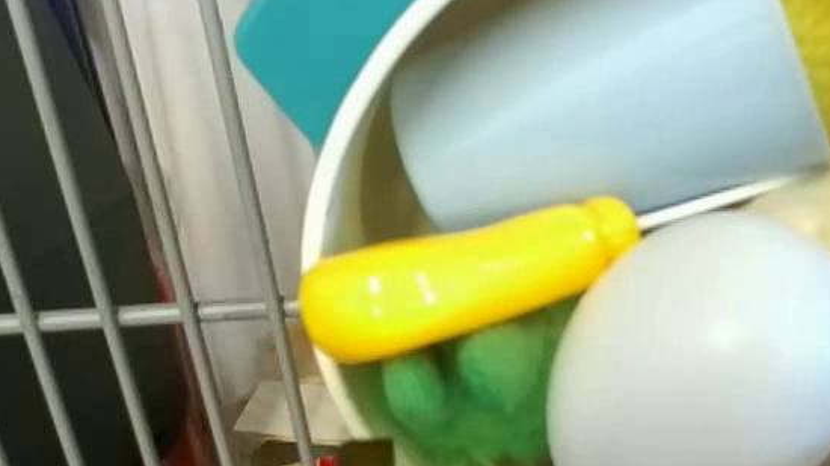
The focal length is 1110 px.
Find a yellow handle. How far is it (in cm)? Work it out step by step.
Location: (418, 290)
Endpoints: (302, 321), (637, 237)
Span in pixels = √((637 - 302)² + (321 - 237)²) = 345 px
Real span ≈ 5.3 cm
Distance = focal length × real span / span in pixels = 1110 × 5.3 / 345 = 17.1 cm
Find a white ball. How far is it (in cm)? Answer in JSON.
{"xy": [714, 355], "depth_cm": 15.5}
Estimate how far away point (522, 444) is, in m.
0.182
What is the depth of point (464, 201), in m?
0.188
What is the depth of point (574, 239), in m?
0.171
